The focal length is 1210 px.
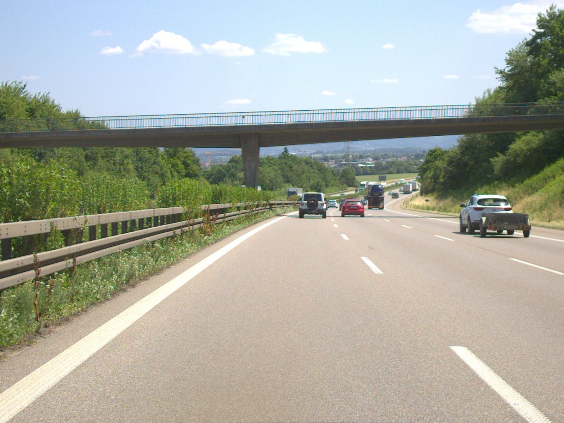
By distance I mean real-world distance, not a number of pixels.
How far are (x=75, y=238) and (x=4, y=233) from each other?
339cm

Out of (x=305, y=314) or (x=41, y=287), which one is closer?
(x=41, y=287)

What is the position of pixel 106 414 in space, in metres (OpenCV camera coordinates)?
(-1.19, 1.36, 8.22)

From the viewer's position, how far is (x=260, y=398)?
894 cm

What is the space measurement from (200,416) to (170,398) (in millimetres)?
668

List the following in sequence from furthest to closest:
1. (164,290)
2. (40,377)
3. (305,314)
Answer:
(164,290), (305,314), (40,377)

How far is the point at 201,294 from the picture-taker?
57.9 feet

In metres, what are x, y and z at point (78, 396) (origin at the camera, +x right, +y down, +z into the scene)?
(-1.50, 1.35, 8.92)

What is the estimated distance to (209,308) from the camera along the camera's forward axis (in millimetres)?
15633

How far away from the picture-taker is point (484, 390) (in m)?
9.31

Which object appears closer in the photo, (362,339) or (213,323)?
(362,339)

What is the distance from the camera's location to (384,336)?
12.7 meters

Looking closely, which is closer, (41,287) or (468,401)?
(468,401)

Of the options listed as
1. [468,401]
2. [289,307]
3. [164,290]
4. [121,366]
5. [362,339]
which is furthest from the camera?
[164,290]

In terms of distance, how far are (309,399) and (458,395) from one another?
45.4 inches

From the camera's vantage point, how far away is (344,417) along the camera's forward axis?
8059mm

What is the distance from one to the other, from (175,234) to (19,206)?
481 inches

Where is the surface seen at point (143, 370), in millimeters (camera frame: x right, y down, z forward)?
(-1169, 1332, 10222)

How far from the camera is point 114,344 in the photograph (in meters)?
11.9

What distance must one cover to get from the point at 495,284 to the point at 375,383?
10.7 metres

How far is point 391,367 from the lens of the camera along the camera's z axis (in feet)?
34.3

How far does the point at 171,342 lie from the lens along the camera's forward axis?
474 inches

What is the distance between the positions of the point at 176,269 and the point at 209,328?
32.3ft
